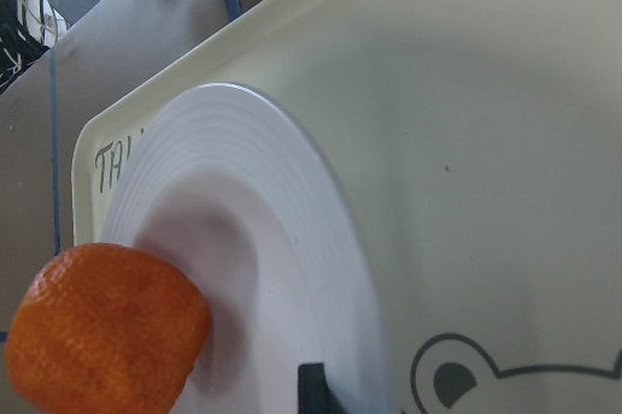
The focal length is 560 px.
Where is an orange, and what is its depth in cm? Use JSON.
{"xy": [109, 331], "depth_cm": 22.9}
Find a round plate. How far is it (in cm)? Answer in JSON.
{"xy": [227, 193], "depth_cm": 20.8}
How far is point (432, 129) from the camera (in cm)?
20.2
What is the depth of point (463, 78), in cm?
19.4
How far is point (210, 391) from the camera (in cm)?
25.4
